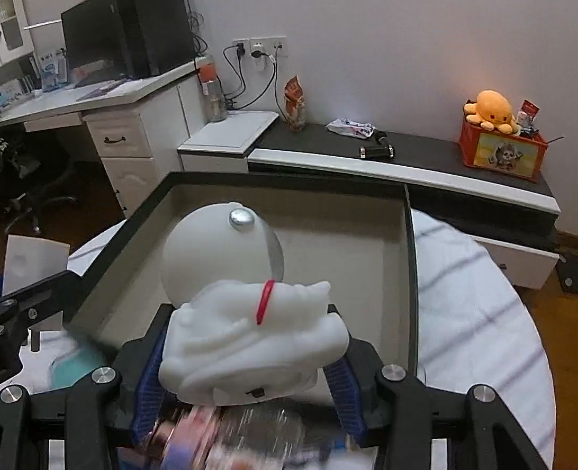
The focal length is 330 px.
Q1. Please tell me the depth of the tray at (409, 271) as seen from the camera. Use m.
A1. The tray at (409, 271) sits about 0.258 metres away.

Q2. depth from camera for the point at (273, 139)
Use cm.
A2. Maybe 126.9 centimetres.

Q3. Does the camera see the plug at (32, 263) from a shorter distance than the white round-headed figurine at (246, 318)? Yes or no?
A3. No

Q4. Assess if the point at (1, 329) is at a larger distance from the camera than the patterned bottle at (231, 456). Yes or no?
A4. No

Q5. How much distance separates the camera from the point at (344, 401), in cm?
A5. The camera is 8.3 centimetres from the point at (344, 401).

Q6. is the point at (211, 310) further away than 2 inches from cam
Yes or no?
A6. Yes

